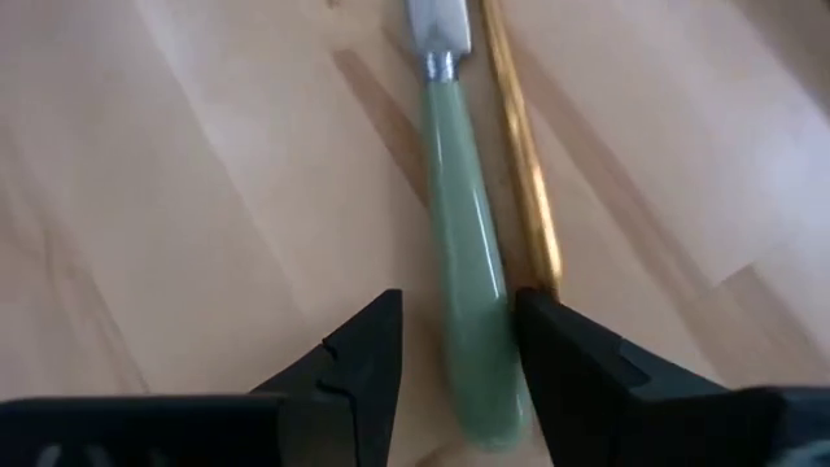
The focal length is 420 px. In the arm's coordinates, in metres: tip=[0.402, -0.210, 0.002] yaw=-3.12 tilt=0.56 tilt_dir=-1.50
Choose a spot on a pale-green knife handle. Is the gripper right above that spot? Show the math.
Pale-green knife handle: pixel (470, 273)
Where the gripper would land: (463, 305)
Error right in the image ≈ 0.002 m
Error up in the image ≈ 0.009 m
Image right, in the arm's axes = (cos(yaw), sin(yaw)) = (cos(-3.12), sin(-3.12)) = (-1.000, -0.022)
Image up, in the arm's axes = (-sin(yaw), cos(yaw)) = (0.022, -1.000)
Move = error right × image right + error up × image up = 0.002 × (-1.000, -0.022) + 0.009 × (0.022, -1.000) = (-0.002, -0.009) m
New position = tip + move = (0.402, -0.210) + (-0.002, -0.009) = (0.400, -0.219) m
Length of the move = √((-0.002)² + (-0.009)²) = 0.009 m
Lined up (within 0.02 m)? 0.009 < 0.02, so yes
